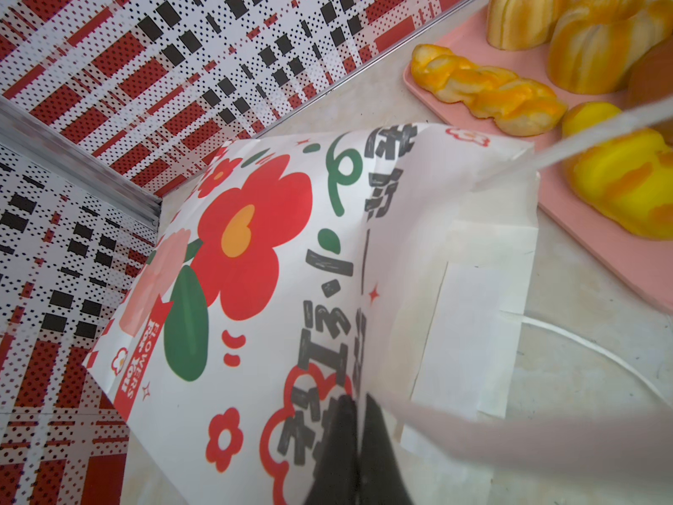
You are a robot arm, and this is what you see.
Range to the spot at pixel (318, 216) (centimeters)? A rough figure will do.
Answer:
About 14 cm from the camera.
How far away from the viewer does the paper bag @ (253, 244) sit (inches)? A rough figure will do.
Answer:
It's roughly 6 in from the lens.
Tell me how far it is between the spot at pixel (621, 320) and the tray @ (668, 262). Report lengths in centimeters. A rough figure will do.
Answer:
I get 5 cm.
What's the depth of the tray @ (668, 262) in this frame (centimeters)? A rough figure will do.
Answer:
I'd estimate 18 cm.
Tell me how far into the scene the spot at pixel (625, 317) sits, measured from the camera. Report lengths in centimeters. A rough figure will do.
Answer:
It's about 18 cm away.
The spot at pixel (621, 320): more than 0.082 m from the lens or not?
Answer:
Yes
